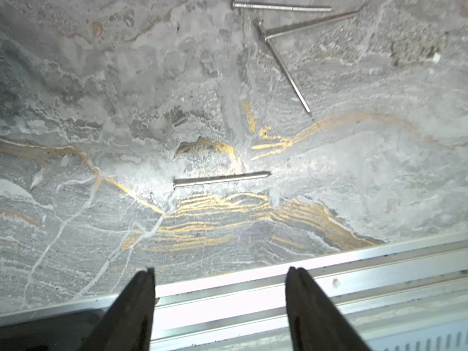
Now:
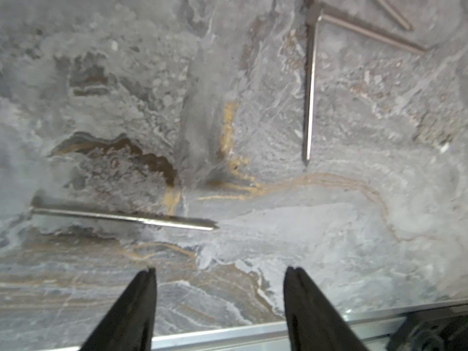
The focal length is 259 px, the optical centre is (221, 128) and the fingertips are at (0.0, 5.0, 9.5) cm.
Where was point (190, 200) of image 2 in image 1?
[247, 162]
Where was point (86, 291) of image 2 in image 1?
[213, 232]
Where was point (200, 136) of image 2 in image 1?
[236, 124]
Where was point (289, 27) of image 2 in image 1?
[256, 50]
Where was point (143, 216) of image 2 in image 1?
[225, 178]
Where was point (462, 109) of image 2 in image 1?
[429, 25]
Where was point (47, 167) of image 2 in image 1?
[174, 164]
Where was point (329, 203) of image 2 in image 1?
[348, 135]
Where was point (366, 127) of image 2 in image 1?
[344, 75]
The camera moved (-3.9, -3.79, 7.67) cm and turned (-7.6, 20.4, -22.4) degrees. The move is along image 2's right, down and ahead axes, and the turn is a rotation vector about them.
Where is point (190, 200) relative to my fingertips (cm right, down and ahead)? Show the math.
In image 1: (247, 162)
Lens distortion: small
Corrected for the turn = (247, 162) rotated by (7.6, -20.4, 22.4) degrees = (147, 118)
Shift in y = 118 − 200 = -82 px
Pixels from centre = 118 − 128 = -10 px
Depth = (focal length × move down − pixels from centre × move ahead) ÷ shift = (259 × (-3.79) − (-10) × 7.67) ÷ (-82) = (-981.61 − (-76.7)) ÷ (-82) = -904.91 ÷ (-82) = 11.0 cm
Right of the camera ≈ -1.3 cm
Down from the camera ≈ 2.9 cm
Offset = (right, down, depth) − fingertips = (-1.3, 2.9, 11.0) − (0.0, 5.0, 9.5) = (-1.3, -2.1, 1.5) cm
Between the fingers? no
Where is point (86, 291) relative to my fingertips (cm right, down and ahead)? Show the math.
In image 1: (213, 232)
Lens distortion: small
Corrected for the turn = (213, 232) rotated by (7.6, -20.4, 22.4) degrees = (84, 173)
Shift in y = 173 − 291 = -118 px
Pixels from centre = 173 − 128 = 45 px
Depth = (focal length × move down − pixels from centre × move ahead) ÷ shift = (259 × (-3.79) − 45 × 7.67) ÷ (-118) = (-981.61 − 345.15) ÷ (-118) = -1326.76 ÷ (-118) = 11.2 cm
Right of the camera ≈ -5.8 cm
Down from the camera ≈ 6.5 cm
Offset = (right, down, depth) − fingertips = (-5.8, 6.5, 11.2) − (0.0, 5.0, 9.5) = (-5.8, 1.5, 1.7) cm
Between the fingers? no
